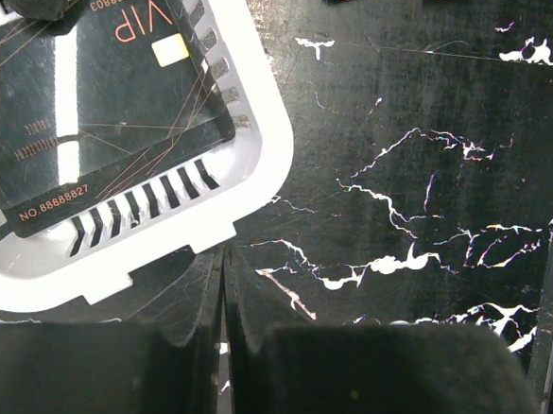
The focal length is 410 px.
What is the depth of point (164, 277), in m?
0.166
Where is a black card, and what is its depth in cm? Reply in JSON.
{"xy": [80, 99], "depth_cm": 13.9}
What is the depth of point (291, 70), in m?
0.162
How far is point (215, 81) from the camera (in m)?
0.146
